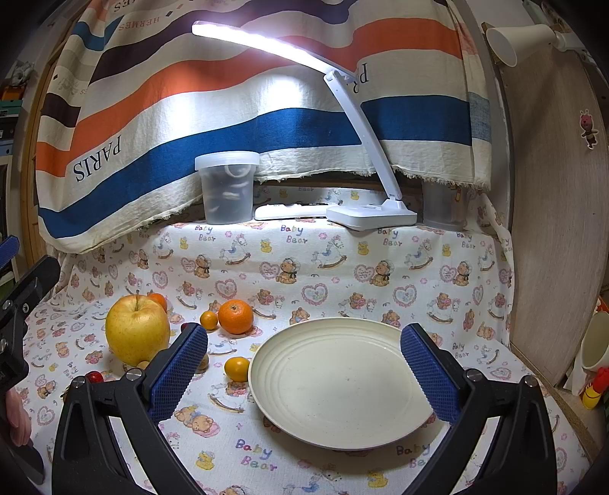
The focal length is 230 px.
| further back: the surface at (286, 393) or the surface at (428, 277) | the surface at (428, 277) |
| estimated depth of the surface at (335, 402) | 19.0 cm |
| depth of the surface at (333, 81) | 24.7 cm |
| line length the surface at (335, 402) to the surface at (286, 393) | 4.8 cm |
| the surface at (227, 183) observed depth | 31.3 cm |
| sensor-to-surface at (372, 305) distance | 32.2 cm |
